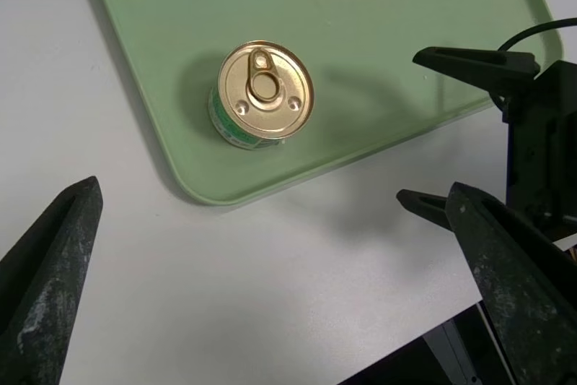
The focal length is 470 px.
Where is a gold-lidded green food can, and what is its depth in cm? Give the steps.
Location: (262, 94)
Opposite edges: (217, 78), (308, 117)
Size in the image = sqrt((308 - 217)**2 + (117 - 78)**2) = 99 px
Physical size ~ 6.4 cm
Depth = focal length * physical size / size in the image = 470 * 6.4 / 99 = 30.4 cm
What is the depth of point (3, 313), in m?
0.081
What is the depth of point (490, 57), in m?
0.290
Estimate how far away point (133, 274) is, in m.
0.293
